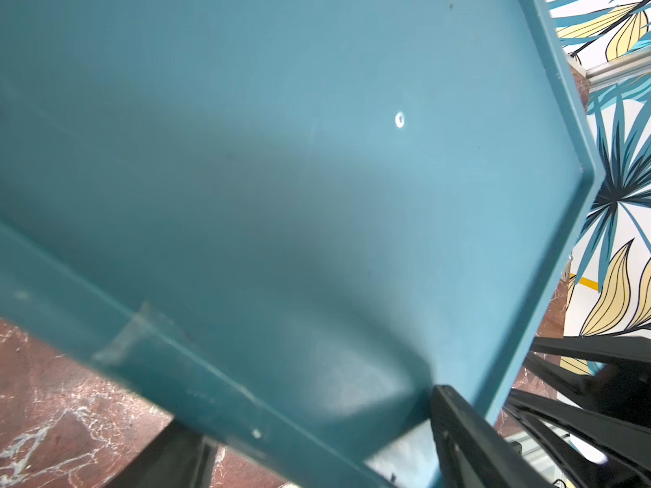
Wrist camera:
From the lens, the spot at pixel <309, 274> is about 0.076 m away.
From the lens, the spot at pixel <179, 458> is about 0.067 m away.
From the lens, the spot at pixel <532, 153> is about 0.125 m away.
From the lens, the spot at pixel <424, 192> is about 0.096 m away.
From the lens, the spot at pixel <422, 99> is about 0.094 m away.
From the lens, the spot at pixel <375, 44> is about 0.083 m away.
